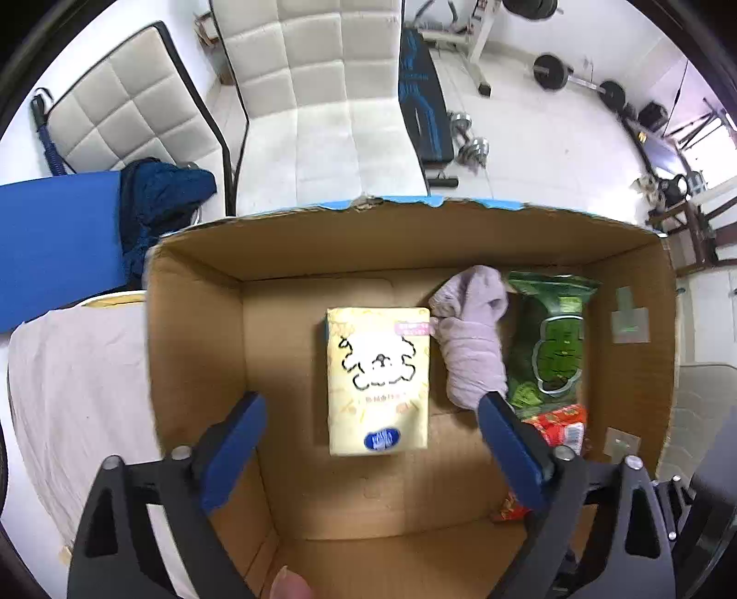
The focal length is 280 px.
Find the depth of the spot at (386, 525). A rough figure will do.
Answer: 8in.
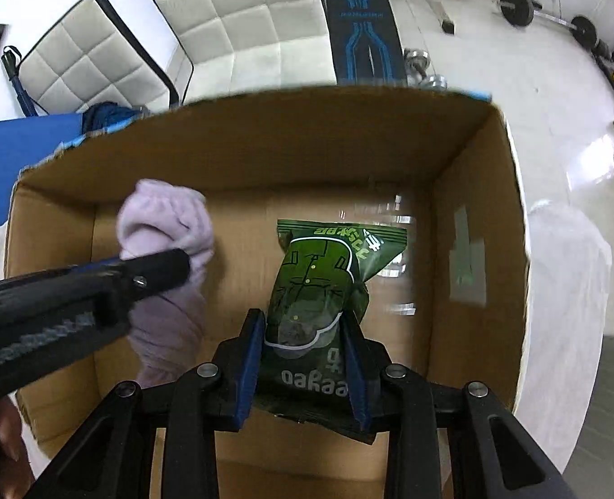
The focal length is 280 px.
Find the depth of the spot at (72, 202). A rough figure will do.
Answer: 8in.
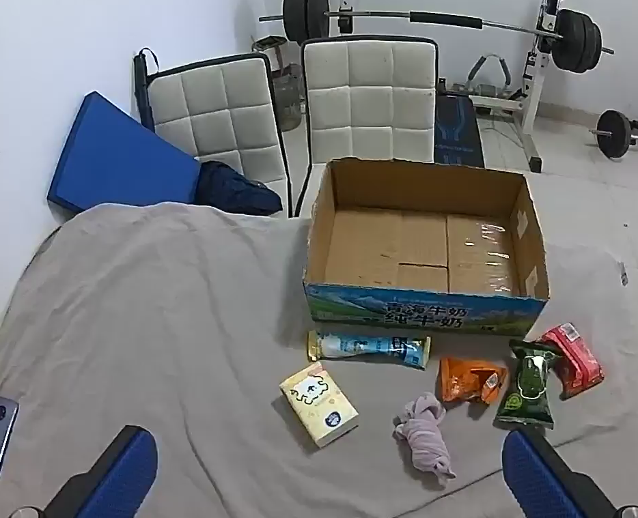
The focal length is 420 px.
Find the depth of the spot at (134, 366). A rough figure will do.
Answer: 24in.
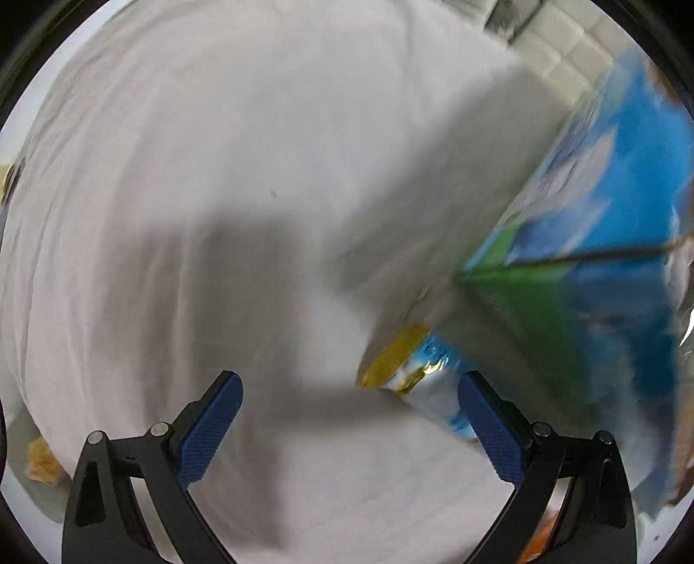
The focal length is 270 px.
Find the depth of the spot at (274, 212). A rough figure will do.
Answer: 5in.
